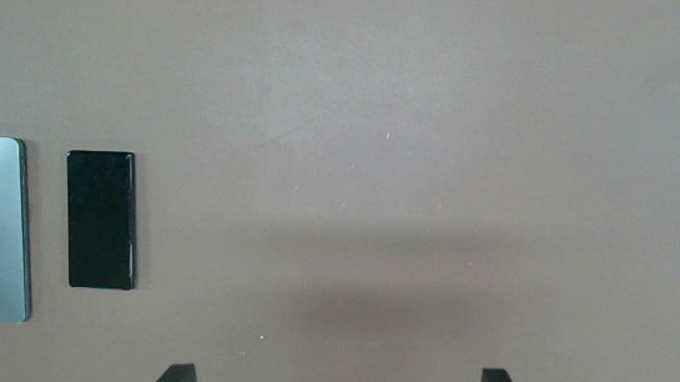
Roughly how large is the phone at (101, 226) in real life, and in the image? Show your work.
True span ≈ 15.5 cm
Opposite edges: (101, 151), (101, 287)
Apparent span = 287 - 151 = 136 px
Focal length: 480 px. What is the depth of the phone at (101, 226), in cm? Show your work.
Distance = focal length · true span / apparent span = 480 · 15.5 / 136 = 54.7 cm
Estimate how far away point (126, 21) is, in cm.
52.3
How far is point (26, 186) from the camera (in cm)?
54.0
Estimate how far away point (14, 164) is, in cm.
52.8
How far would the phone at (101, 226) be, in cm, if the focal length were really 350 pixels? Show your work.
Distance = focal length · true span / apparent span = 350 · 15.5 / 136 = 39.9 cm
